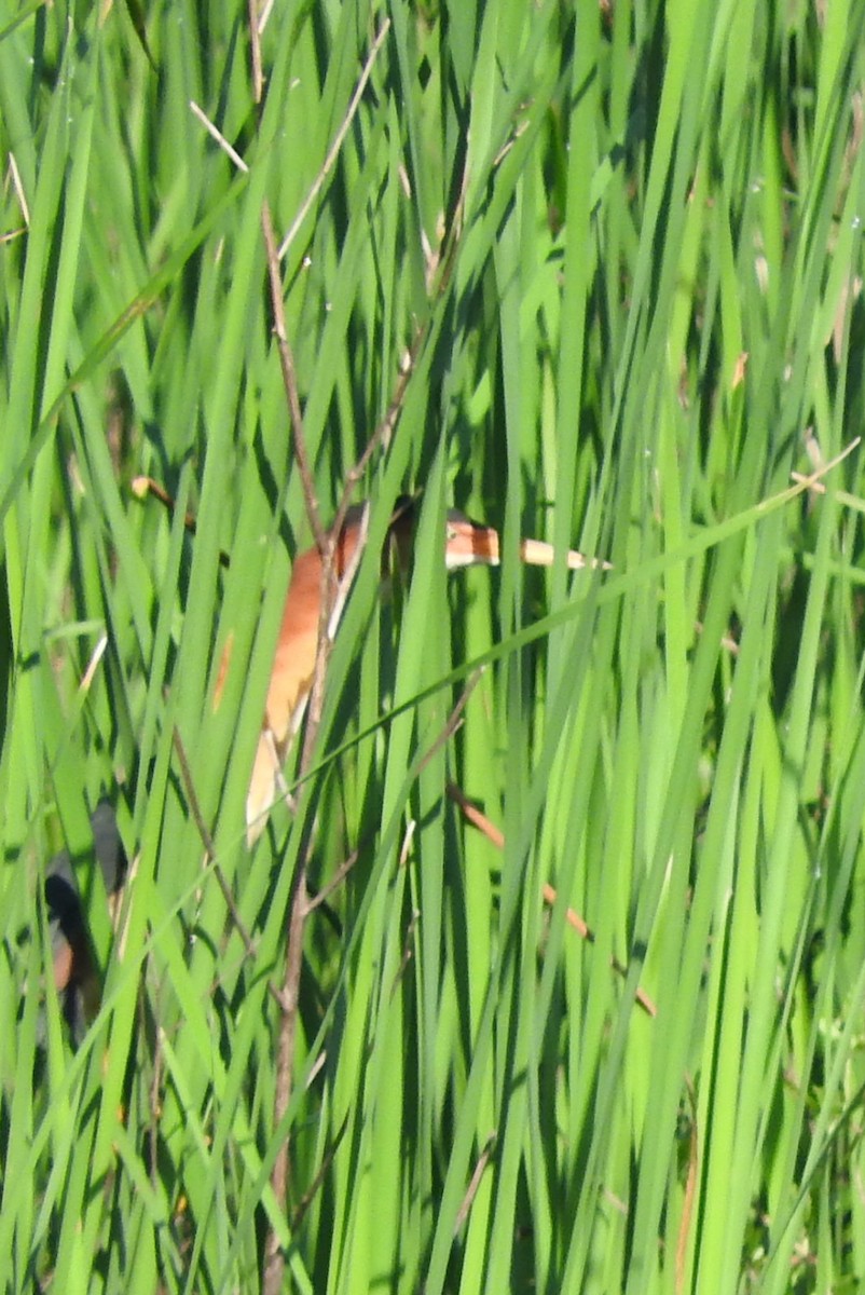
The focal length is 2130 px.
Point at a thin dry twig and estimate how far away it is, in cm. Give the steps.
Location: (213, 853)
Opposite edges: (174, 731), (277, 999)
Size in pixels = sqrt((277 - 174)^2 + (999 - 731)^2) = 287 px
Physical size ≈ 9.5 cm
Depth = focal length * physical size / size in pixels = 2130 * 9.5 / 287 = 70.5 cm
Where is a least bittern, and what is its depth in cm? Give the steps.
Location: (305, 630)
Opposite edges: (246, 835), (462, 514)
Size in pixels = sqrt((462 - 246)^2 + (835 - 514)^2) = 387 px
Physical size ≈ 15.6 cm
Depth = focal length * physical size / size in pixels = 2130 * 15.6 / 387 = 85.9 cm
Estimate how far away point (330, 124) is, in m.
0.706
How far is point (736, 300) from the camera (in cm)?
73.7
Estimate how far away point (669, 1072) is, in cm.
69.5
